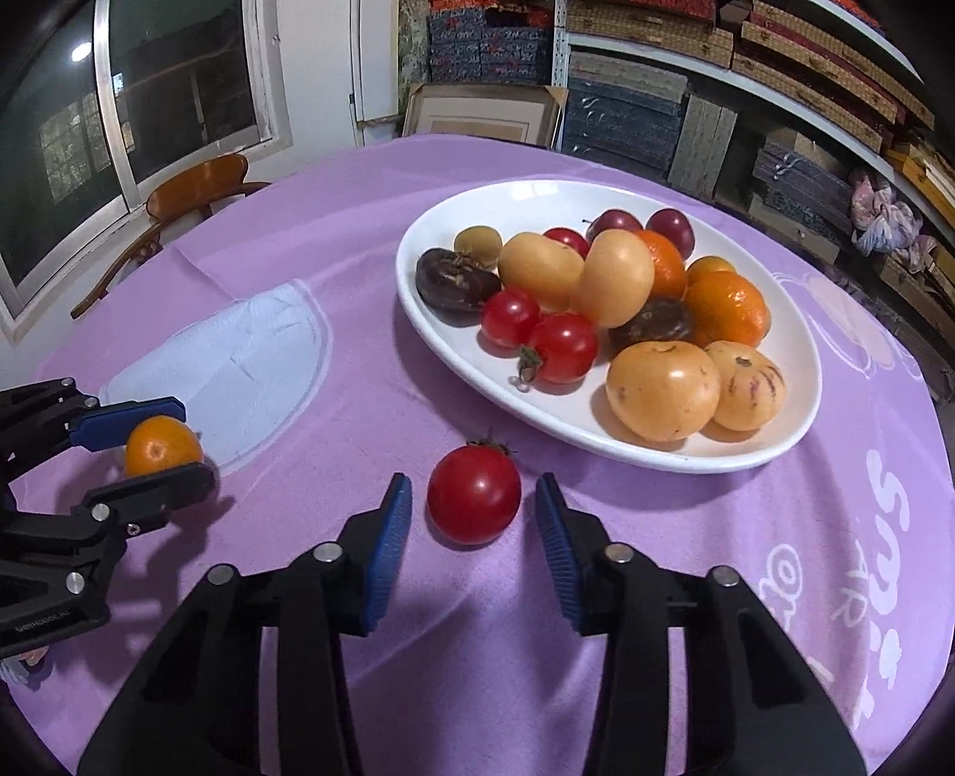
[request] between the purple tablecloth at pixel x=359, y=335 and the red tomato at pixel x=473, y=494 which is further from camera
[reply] The purple tablecloth.
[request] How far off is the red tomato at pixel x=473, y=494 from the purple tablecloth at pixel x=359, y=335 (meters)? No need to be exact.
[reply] 0.12 meters.
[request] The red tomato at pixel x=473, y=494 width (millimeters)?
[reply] 32 millimeters.
